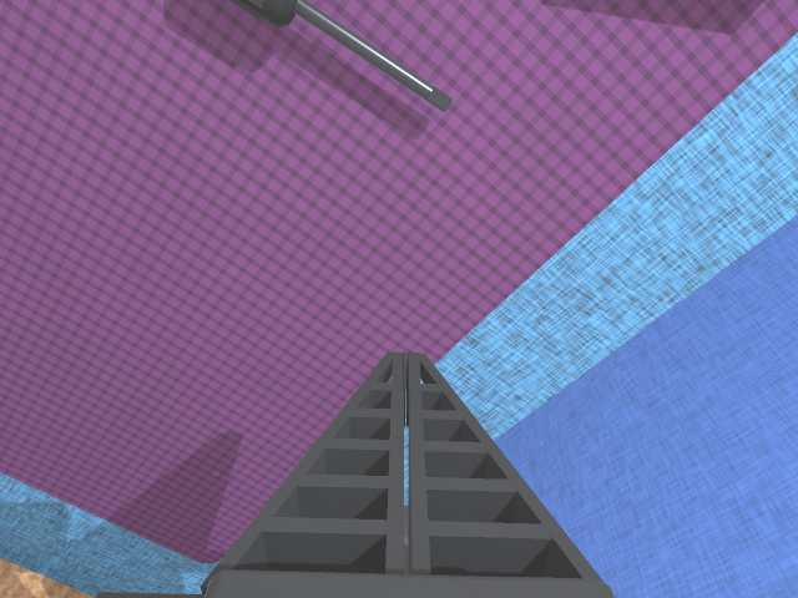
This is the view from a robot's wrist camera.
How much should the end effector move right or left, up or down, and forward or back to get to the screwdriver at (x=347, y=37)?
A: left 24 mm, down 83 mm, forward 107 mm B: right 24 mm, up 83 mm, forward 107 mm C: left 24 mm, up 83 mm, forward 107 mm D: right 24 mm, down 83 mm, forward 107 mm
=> C
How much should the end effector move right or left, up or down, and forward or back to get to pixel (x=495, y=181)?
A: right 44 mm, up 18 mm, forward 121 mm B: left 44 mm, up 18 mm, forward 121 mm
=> A
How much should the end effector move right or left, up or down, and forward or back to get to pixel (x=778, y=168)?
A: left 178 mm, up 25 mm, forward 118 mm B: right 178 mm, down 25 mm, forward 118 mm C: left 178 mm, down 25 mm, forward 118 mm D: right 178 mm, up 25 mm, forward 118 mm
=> D
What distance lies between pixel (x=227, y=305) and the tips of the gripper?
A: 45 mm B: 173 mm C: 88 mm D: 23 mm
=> B
